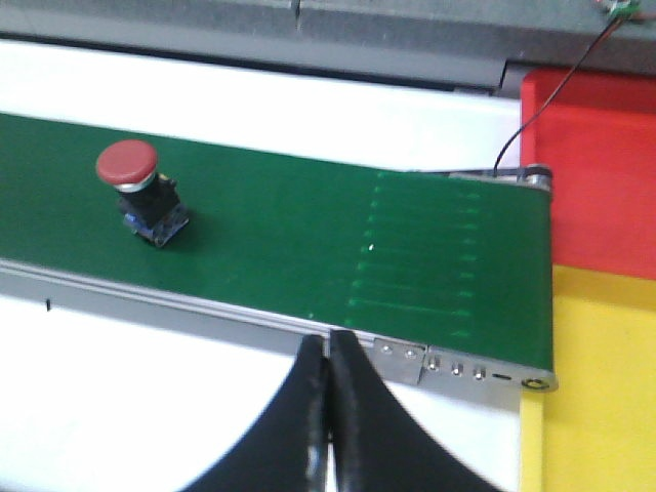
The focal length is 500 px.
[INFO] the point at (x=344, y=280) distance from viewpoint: 35.0 cm
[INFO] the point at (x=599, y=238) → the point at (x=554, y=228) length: 3.7 cm
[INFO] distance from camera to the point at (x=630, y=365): 37.5 cm
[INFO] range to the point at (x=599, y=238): 44.1 cm
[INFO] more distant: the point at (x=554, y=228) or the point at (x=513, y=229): the point at (x=554, y=228)
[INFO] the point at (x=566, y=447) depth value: 34.4 cm
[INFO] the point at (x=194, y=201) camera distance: 39.5 cm
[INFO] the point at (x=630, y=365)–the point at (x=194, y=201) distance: 35.0 cm
